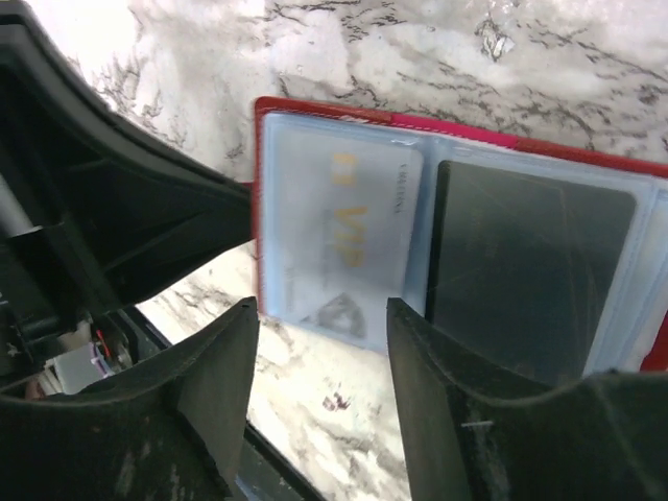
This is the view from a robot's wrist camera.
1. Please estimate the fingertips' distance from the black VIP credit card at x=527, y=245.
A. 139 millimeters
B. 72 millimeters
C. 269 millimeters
B
